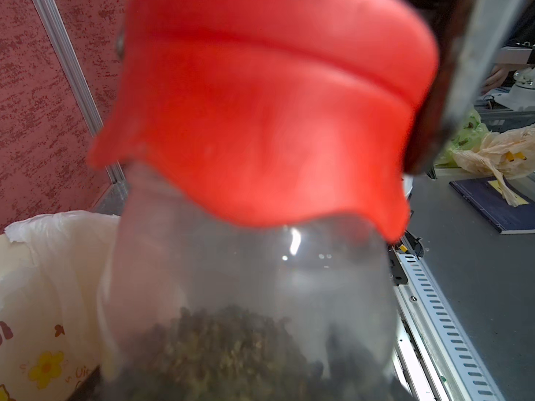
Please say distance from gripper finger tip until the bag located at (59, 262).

9.6 inches

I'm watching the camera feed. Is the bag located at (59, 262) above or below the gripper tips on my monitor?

above

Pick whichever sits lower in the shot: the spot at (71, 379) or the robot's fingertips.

the spot at (71, 379)

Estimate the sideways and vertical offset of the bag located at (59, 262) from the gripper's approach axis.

7.2 inches to the left, 3.3 inches down

